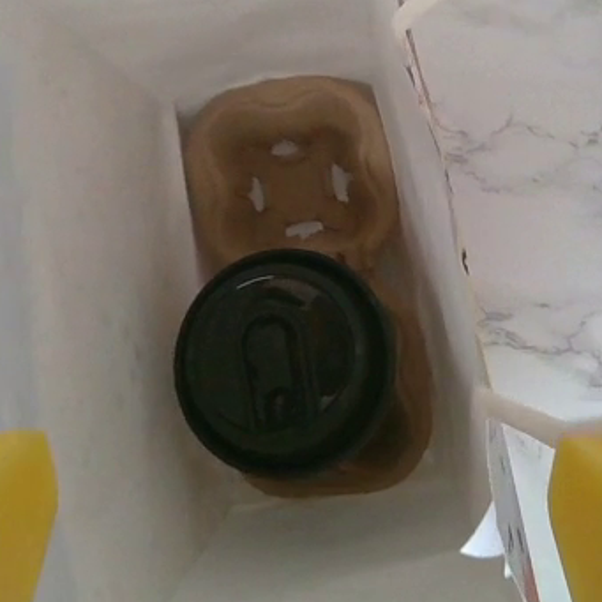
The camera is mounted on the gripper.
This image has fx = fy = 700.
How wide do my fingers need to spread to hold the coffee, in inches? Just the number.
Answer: 3.4
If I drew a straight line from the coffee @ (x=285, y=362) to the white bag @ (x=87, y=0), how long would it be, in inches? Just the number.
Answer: 5.7
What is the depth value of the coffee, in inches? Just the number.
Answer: 10.2
